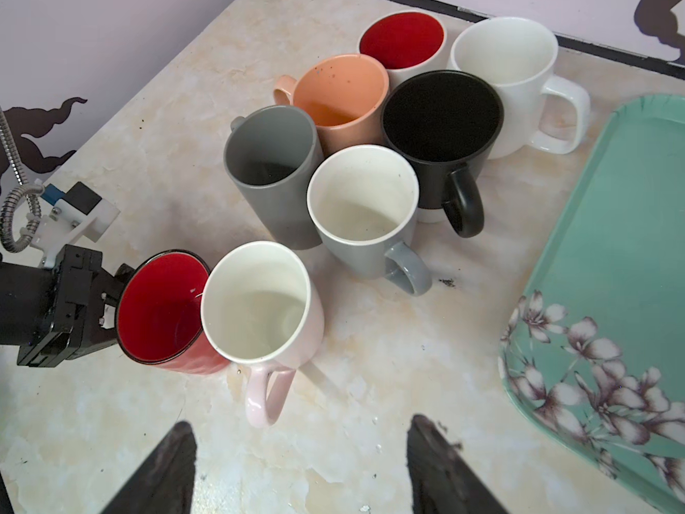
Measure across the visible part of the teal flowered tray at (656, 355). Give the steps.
Real size ≈ 31.2 cm
Edges: (654, 96), (654, 505)
Size in pixels = 505 − 96 = 409 px
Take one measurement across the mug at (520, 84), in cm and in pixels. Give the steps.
Real size ≈ 12.6 cm
Edges: (491, 18), (550, 152)
Size in pixels = √((550 − 491)² + (152 − 18)²) = 146 px
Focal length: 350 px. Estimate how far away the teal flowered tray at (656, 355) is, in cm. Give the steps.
Distance = focal length × real size / size in pixels = 350 × 31.2 / 409 = 26.7 cm
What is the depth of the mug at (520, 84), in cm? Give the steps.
Distance = focal length × real size / size in pixels = 350 × 12.6 / 146 = 30.2 cm
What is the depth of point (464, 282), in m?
0.307
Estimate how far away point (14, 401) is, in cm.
37.5
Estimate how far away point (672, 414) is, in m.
0.232
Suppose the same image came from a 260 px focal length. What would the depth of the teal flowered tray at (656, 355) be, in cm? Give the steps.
Distance = focal length × real size / size in pixels = 260 × 31.2 / 409 = 19.8 cm
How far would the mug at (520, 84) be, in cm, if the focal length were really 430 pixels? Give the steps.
Distance = focal length × real size / size in pixels = 430 × 12.6 / 146 = 37.1 cm
